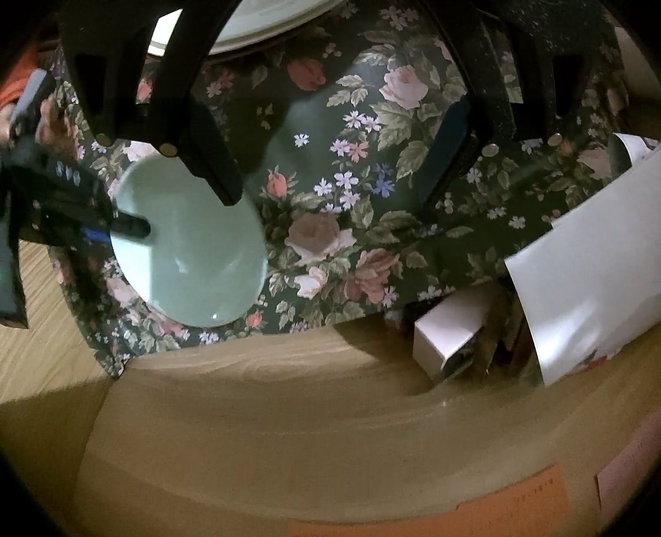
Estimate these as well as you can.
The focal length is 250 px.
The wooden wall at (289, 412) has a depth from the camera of 199 mm.
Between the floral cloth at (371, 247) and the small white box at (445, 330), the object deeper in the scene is the floral cloth.
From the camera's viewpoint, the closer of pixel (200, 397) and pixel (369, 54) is pixel (369, 54).
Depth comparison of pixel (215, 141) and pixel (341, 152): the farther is pixel (341, 152).
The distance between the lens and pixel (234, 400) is 220 mm.
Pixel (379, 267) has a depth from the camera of 192 mm.
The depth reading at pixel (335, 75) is 137 mm.
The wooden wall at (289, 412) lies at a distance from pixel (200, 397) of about 113 mm.
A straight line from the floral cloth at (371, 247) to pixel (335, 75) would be 143 mm long.
